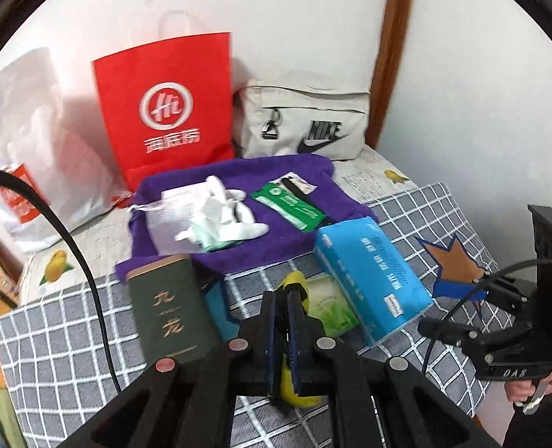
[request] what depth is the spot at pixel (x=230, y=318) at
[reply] 25.5 centimeters
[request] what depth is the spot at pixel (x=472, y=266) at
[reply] 32.8 centimeters
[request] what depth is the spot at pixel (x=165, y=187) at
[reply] 38.4 centimeters
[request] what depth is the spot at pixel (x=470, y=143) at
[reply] 44.1 centimeters
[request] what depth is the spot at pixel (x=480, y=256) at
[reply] 34.8 centimeters
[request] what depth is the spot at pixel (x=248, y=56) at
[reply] 43.7 centimeters
